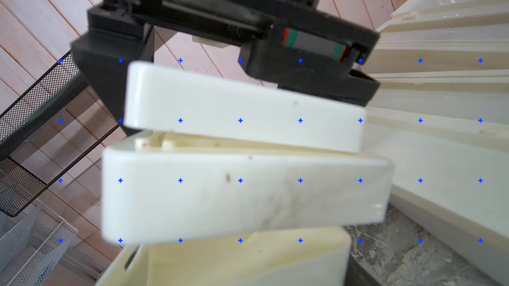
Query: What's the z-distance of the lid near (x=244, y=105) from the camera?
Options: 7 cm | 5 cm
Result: 5 cm
